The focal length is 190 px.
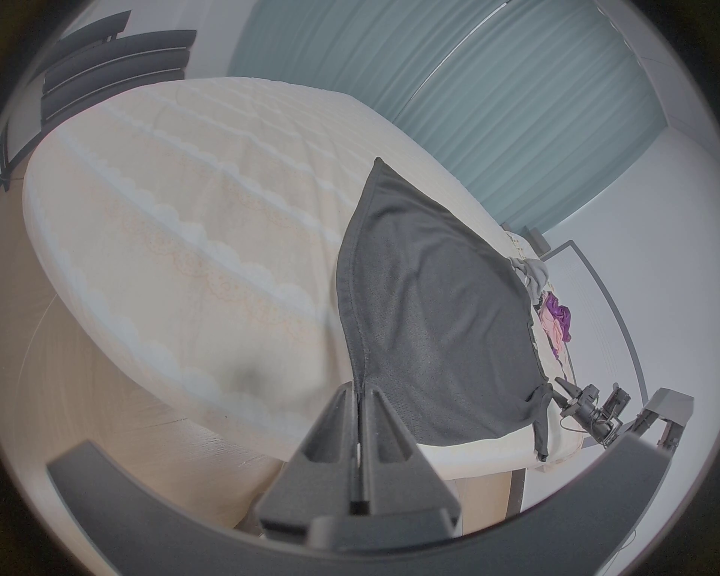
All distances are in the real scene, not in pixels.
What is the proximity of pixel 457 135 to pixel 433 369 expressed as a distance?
5.602 feet

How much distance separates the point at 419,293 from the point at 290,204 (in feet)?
0.518

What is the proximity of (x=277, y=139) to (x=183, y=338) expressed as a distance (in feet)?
0.870

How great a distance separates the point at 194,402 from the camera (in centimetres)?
7.7

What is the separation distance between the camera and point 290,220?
162 mm

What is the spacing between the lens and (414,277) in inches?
8.23

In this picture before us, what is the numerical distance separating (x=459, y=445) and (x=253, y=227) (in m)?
0.269

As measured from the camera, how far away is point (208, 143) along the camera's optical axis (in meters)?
0.146

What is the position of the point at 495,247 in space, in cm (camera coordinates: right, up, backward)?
(53.2, 15.9, -65.2)

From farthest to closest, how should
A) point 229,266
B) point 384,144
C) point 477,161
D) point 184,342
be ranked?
point 477,161 > point 384,144 > point 229,266 > point 184,342

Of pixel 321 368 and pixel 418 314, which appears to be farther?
pixel 418 314

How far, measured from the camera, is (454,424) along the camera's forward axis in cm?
14.5

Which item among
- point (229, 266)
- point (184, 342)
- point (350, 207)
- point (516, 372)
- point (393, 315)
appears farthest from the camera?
point (516, 372)

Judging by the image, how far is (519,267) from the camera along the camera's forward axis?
630 mm

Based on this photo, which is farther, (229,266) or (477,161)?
(477,161)

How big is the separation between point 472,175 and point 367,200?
1.631m

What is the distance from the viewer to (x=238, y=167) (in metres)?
0.154

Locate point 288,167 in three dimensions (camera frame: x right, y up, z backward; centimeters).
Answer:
(-8.2, 14.0, -19.6)

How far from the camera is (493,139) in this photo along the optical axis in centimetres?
106.7

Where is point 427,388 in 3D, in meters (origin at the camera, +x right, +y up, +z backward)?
(0.059, -0.086, -0.151)

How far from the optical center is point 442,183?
64.1 cm

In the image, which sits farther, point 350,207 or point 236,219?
point 350,207

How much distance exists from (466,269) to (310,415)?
13.17 inches
